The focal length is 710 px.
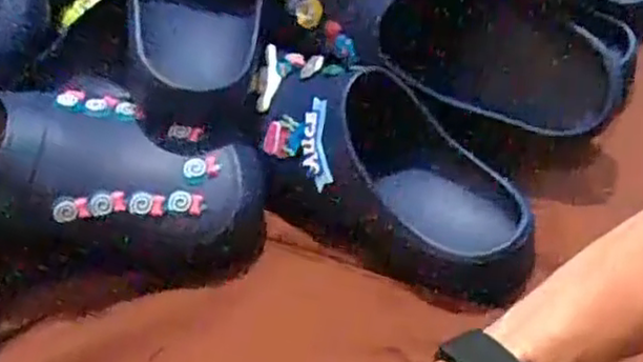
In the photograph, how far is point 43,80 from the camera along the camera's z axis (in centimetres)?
61.3

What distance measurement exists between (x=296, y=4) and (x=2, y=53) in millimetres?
232

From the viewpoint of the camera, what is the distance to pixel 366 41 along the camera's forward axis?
1.819 ft

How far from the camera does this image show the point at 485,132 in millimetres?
526

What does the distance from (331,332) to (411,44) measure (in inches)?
8.67

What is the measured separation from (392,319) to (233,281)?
0.112 metres

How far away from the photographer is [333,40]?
56.1 centimetres

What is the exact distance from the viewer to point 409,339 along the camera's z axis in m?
0.485

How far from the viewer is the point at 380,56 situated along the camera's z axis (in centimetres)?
55.7

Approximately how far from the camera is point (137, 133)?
523mm

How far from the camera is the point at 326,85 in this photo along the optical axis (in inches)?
21.61

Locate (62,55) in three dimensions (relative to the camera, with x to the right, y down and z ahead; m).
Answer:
(-0.211, -0.107, 0.633)

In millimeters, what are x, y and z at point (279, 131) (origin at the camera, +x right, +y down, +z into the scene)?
(-28, -38, 538)

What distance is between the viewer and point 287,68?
22.92 inches

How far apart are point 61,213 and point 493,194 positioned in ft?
0.940

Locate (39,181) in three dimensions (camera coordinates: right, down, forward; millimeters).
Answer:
(-190, -2, 534)

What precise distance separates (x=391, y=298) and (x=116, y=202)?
0.624 ft

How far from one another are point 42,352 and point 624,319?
1.224 ft
